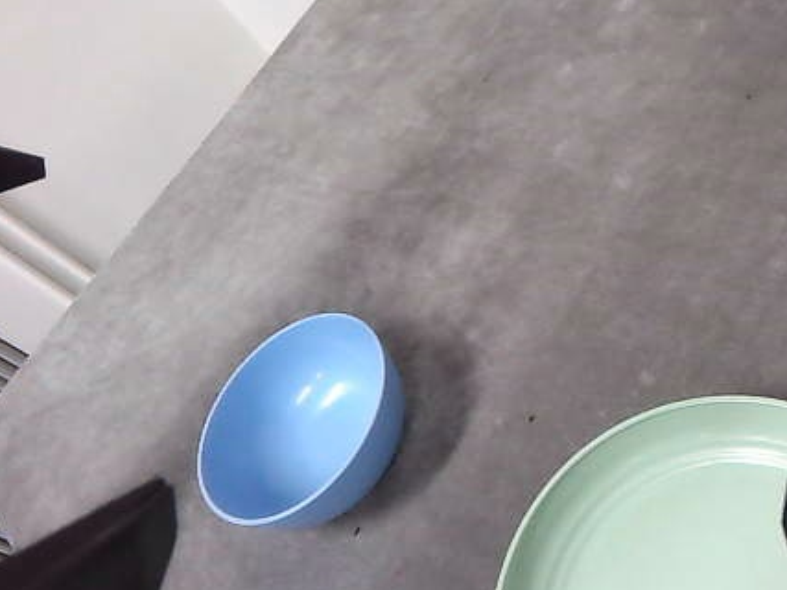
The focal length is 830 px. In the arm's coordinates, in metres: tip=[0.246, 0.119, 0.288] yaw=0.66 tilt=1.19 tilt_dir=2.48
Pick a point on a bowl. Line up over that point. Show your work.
Bowl: pixel (301, 419)
Spot straight below the gripper: below the image
Error right in the image ≈ -0.268 m
Error up in the image ≈ 0.245 m
Image right, in the arm's axes = (cos(yaw), sin(yaw)) = (cos(0.66), sin(0.66)) = (0.790, 0.613)
Image up, in the arm's axes = (-sin(yaw), cos(yaw)) = (-0.613, 0.790)
Move = error right * image right + error up * image up = -0.268 * (0.790, 0.613) + 0.245 * (-0.613, 0.790) = (-0.362, 0.029) m
Goal = tip + move = (0.246, 0.119) + (-0.362, 0.029) = (-0.116, 0.148) m
Length of the move = sqrt((-0.362)^2 + 0.029^2) = 0.363 m
Already lined up (within 0.02 m)? 0.363 >= 0.02, so no
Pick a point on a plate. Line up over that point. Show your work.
Plate: pixel (723, 585)
Spot straight below the gripper: below the image
Error right in the image ≈ -0.030 m
Error up in the image ≈ 0.092 m
Image right, in the arm's axes = (cos(yaw), sin(yaw)) = (cos(0.66), sin(0.66)) = (0.790, 0.613)
Image up, in the arm's axes = (-sin(yaw), cos(yaw)) = (-0.613, 0.790)
Move = error right * image right + error up * image up = -0.030 * (0.790, 0.613) + 0.092 * (-0.613, 0.790) = (-0.080, 0.054) m
Goal = tip + move = (0.246, 0.119) + (-0.080, 0.054) = (0.166, 0.173) m
Length of the move = sqrt((-0.080)^2 + 0.054^2) = 0.097 m
Already lined up (within 0.02 m)? 0.097 >= 0.02, so no
